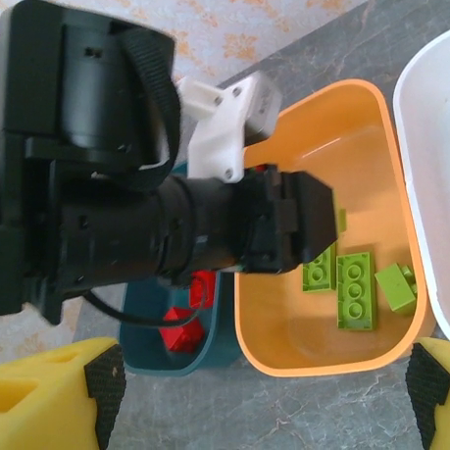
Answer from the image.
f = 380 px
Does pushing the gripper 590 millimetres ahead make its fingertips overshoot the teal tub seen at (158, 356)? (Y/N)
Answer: Y
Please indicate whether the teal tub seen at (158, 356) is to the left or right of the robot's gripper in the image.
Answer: left
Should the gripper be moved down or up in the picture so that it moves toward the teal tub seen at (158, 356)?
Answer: down
